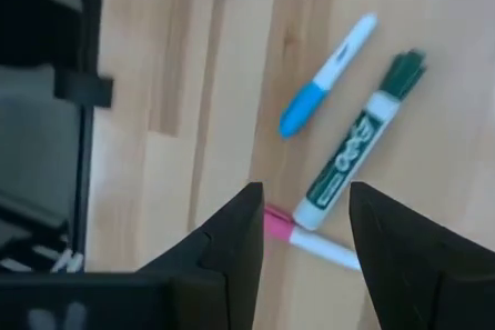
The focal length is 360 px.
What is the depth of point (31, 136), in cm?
31.4
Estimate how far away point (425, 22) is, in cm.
20.4
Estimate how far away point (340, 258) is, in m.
0.226
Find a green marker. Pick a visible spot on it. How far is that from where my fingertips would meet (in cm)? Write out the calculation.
Where the fingertips would meet: pixel (306, 193), depth ~ 10.9 cm
Green marker: pixel (407, 68), depth ~ 19.9 cm
Forward = object depth - fingertip depth = 19.9 - 10.9 = 9.0 cm
Right of the fingertips ~ 6.5 cm
Down from the fingertips ~ -5.3 cm
Distance = sqrt(forward**2 + right**2 + down**2) = sqrt(9.0**2 + 6.5**2 + (-5.3)**2) = 12.3 cm
